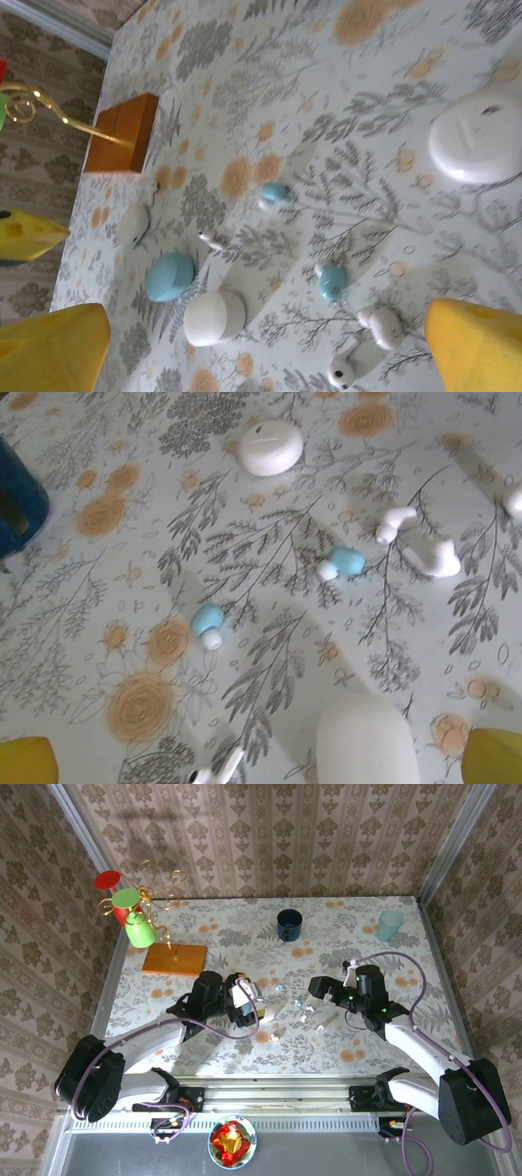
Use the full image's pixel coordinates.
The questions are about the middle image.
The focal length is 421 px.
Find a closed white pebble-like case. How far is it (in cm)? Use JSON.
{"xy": [367, 768], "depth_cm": 17.0}
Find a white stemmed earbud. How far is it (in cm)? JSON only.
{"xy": [218, 778], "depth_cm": 20.1}
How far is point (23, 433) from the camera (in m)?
0.447
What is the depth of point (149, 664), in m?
0.252
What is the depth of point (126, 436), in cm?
39.0
